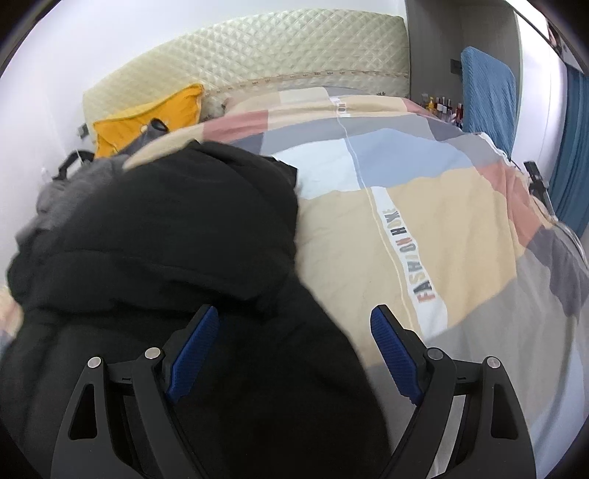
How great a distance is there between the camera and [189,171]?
0.564 ft

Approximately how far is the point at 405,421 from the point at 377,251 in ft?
0.536

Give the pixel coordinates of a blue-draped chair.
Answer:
(486, 99)

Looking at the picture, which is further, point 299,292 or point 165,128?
point 165,128

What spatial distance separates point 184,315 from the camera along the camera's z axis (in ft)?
0.449

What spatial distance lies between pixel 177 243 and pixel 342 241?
166 mm

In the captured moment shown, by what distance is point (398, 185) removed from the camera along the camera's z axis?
30.5 cm

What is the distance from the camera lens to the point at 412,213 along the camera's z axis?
0.846ft

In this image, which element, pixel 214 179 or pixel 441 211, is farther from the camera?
pixel 441 211

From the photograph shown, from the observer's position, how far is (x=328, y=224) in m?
0.262

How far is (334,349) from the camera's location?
0.397ft

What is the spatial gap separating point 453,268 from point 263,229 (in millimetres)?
185

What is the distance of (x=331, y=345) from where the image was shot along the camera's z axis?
0.122 metres

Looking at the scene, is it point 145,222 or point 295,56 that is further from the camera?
point 295,56

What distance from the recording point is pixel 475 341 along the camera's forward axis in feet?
0.391

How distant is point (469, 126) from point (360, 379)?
88.2 centimetres

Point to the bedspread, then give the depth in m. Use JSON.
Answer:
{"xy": [423, 221], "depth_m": 0.245}

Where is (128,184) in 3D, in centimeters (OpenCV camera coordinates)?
(-14.9, -5.5, 16.0)

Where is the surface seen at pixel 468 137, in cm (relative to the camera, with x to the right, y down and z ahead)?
(45.7, -28.2, 40.2)
